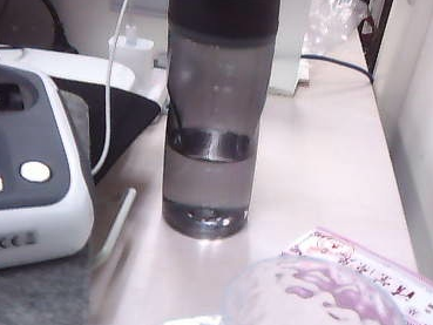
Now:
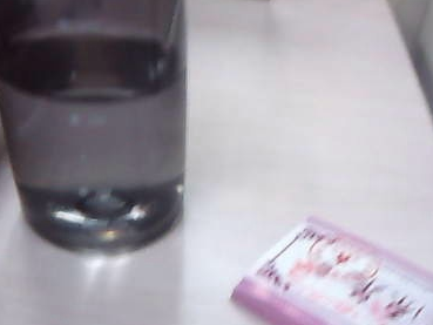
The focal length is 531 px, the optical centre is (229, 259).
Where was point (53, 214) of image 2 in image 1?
[186, 217]
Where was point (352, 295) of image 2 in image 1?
[339, 261]
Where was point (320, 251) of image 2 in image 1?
[323, 242]
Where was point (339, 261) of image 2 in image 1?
[333, 247]
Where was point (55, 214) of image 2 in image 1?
[187, 217]
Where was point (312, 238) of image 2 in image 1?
[319, 236]
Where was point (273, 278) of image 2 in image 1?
[298, 253]
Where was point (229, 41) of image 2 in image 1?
[268, 125]
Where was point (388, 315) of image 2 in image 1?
[358, 271]
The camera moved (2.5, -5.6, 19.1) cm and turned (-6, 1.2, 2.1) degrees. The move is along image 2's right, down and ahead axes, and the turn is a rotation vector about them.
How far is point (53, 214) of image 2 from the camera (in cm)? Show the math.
Match in image 1: (186, 217)
Lens distortion: small
Corrected for the turn = (186, 217) rotated by (6, -1.2, -2.1) degrees = (172, 162)
Disparity in x = 172 - 53 = 119 px
Pixels from centre = 172 - 229 = -57 px
Depth = (focal length · move right - pixels from centre · move ahead) / disparity = (531 · 2.5 - (-57) · 19.1) / 119 = (1327.5 - (-1088.7)) / 119 = 2416.2 / 119 = 20.3 cm
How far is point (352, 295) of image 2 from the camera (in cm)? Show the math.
Match in image 1: (339, 261)
Lens distortion: small
Corrected for the turn = (339, 261) rotated by (6, -1.2, -2.1) degrees = (327, 201)
Disparity in y = 201 - 295 = -94 px
Pixels from centre = 201 - 259 = -58 px
Depth = (focal length · move down - pixels from centre · move ahead) / disparity = (531 · (-5.6) - (-58) · 19.1) / (-94) = (-2973.6 - (-1107.8)) / (-94) = -1865.8 / (-94) = 19.8 cm
